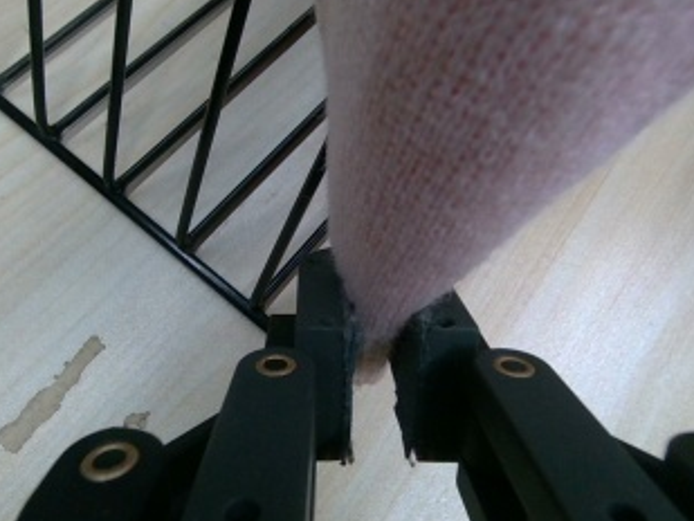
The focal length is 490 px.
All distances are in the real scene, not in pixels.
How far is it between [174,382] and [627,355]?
0.151 meters

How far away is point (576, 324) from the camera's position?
17.2 cm

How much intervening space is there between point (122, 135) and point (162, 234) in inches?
1.76

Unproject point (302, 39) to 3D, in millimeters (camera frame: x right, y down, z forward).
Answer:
(-18, -90, 196)

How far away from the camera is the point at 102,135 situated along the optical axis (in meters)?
0.172

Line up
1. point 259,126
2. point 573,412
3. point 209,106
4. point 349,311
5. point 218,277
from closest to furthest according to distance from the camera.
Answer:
point 573,412 < point 349,311 < point 209,106 < point 218,277 < point 259,126

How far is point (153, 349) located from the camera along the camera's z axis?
150 millimetres

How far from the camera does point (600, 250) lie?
0.183 metres

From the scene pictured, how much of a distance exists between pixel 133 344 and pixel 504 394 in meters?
0.121

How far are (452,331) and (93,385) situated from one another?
11.8 centimetres

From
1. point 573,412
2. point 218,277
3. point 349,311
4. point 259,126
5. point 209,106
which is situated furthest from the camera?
point 259,126

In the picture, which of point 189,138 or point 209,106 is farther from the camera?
point 189,138

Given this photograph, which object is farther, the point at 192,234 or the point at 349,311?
the point at 192,234

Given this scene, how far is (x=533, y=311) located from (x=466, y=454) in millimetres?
106

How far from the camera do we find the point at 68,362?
0.145 meters

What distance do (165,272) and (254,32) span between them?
0.106 m

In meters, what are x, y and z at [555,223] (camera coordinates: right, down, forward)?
(0.077, -0.014, 0.184)

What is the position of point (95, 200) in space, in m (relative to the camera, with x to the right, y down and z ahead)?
(-0.086, -0.020, 0.162)

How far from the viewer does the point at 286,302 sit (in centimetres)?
16.0

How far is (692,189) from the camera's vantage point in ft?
0.646

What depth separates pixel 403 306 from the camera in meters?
0.082

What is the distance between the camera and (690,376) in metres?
0.172
